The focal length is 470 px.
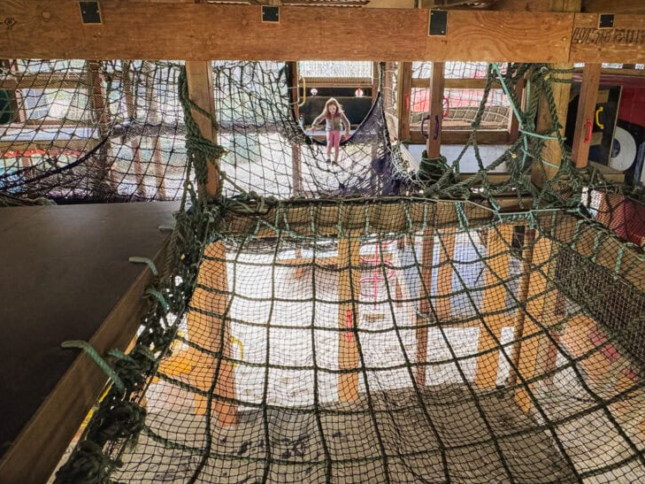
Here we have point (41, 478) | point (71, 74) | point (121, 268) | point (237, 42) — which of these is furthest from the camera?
point (71, 74)

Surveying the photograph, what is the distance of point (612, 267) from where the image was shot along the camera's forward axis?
2.26 meters

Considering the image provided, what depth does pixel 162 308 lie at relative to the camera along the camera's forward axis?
1.72 meters

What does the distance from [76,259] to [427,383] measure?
13.3 feet

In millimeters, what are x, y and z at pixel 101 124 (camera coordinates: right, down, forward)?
(-1873, -1020, 4165)

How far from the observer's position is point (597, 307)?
2.60m

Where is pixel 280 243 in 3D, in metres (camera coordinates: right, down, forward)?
(-0.21, 0.00, 2.51)

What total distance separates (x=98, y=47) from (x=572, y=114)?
5.71 meters

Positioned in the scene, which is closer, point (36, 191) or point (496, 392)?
point (496, 392)

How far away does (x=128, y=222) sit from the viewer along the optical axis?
2197 millimetres

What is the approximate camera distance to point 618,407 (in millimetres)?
3420

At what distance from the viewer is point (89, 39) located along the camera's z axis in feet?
6.72

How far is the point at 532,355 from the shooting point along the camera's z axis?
173 inches

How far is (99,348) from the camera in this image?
1415 millimetres

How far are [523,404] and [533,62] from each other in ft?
9.44

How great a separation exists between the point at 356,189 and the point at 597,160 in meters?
3.43

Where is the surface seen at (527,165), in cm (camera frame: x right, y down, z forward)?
(141, -53, 305)

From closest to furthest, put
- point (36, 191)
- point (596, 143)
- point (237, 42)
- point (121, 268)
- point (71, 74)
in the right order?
point (121, 268) < point (237, 42) < point (36, 191) < point (71, 74) < point (596, 143)

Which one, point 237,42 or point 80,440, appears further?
point 237,42

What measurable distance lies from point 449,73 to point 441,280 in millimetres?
5736

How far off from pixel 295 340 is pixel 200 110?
14.7ft

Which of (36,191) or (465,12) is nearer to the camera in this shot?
(465,12)

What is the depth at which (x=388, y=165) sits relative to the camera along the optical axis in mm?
4526
